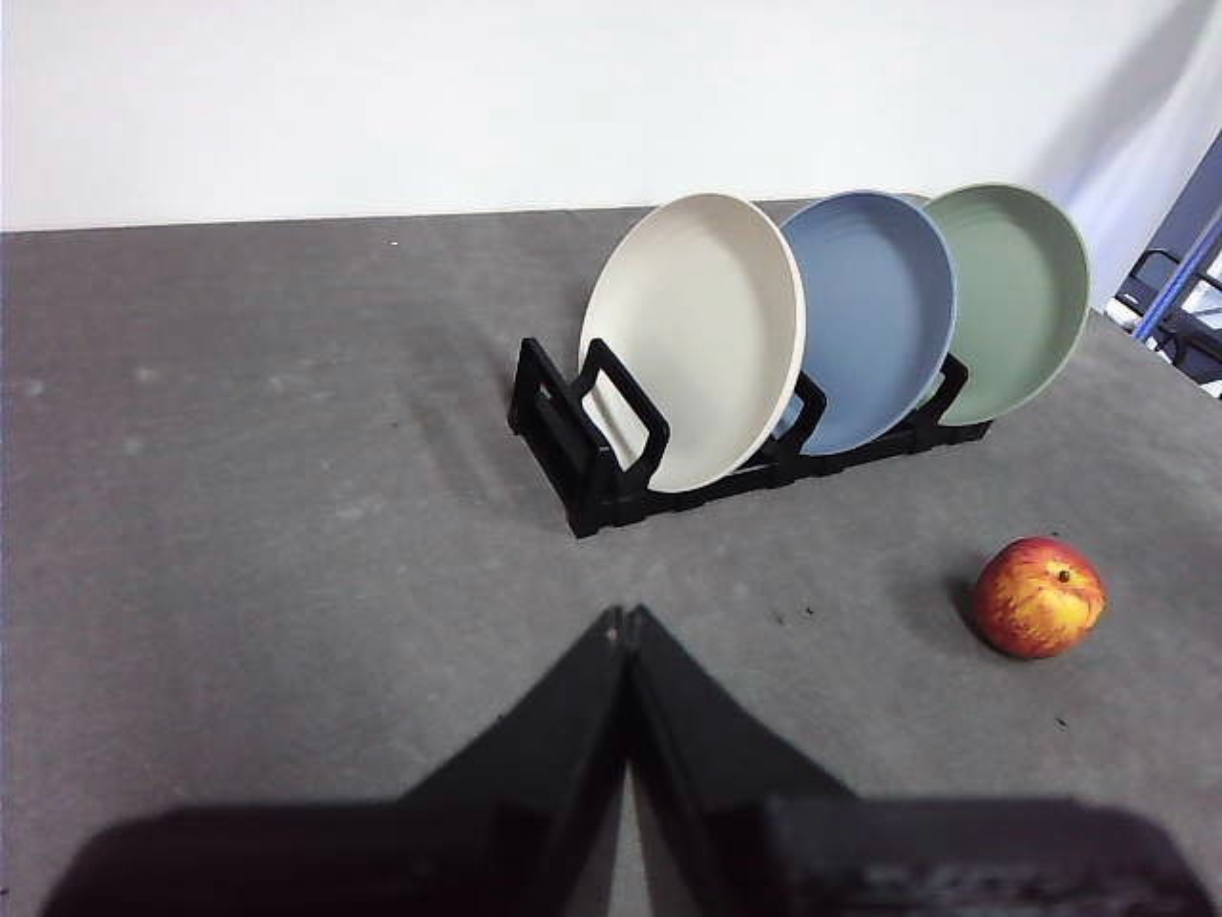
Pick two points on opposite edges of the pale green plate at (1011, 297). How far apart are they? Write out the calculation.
True span ≈ 18.1 cm
Edges: (1003, 185), (1019, 405)
Span in pixels = √((1019 - 1003)² + (405 - 185)²) = 221 px
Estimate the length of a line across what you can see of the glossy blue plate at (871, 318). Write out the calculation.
True span ≈ 18.1 cm
Edges: (863, 194), (884, 430)
Span in pixels = √((884 - 863)² + (430 - 194)²) = 237 px
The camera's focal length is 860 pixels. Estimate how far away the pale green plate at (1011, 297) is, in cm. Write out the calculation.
Distance from the camera = focal length × true span / span in pixels = 860 × 18.1 / 221 = 70.4 cm
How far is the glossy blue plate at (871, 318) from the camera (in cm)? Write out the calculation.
Distance from the camera = focal length × true span / span in pixels = 860 × 18.1 / 237 = 65.7 cm
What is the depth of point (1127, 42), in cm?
116.6
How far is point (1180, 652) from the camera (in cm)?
61.8
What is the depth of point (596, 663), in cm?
10.8
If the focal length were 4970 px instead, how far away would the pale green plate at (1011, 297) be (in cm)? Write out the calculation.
Distance from the camera = focal length × true span / span in pixels = 4970 × 18.1 / 221 = 407.0 cm
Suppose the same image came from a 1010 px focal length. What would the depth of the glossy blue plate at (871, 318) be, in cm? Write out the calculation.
Distance from the camera = focal length × true span / span in pixels = 1010 × 18.1 / 237 = 77.1 cm
